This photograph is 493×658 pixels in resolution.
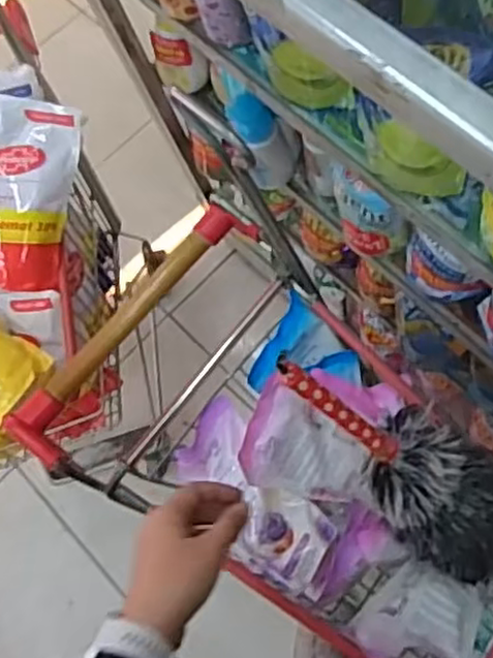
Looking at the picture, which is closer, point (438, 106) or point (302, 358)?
point (438, 106)

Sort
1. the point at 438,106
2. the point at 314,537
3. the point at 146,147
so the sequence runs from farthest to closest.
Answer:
the point at 146,147, the point at 314,537, the point at 438,106

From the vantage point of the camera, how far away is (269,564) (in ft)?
2.892

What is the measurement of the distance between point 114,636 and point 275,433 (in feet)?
1.187

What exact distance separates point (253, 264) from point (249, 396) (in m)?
0.686

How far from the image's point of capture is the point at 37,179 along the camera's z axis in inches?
36.06

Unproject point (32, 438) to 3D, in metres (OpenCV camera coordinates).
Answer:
(-0.216, 0.104, 0.802)

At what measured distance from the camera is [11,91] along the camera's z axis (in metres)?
0.914

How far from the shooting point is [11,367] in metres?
0.915

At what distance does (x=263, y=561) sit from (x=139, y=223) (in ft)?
4.455

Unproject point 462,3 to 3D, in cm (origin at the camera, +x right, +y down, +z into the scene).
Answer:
(18.7, -28.3, 55.0)

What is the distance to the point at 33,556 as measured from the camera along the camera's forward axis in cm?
160.3

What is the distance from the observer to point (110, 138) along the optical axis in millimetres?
1950

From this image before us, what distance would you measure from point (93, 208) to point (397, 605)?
72.4cm

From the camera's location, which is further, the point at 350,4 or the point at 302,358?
the point at 302,358

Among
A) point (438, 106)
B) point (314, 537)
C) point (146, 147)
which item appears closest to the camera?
point (438, 106)

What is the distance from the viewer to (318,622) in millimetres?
801

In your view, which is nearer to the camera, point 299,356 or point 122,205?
point 299,356

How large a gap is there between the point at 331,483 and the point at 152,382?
0.566m

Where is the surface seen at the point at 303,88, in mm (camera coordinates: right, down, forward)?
(54, -235, 648)

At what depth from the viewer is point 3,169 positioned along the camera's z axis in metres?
0.906

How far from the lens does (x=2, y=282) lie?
93.4cm

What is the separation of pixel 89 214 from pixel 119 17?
1.180 feet
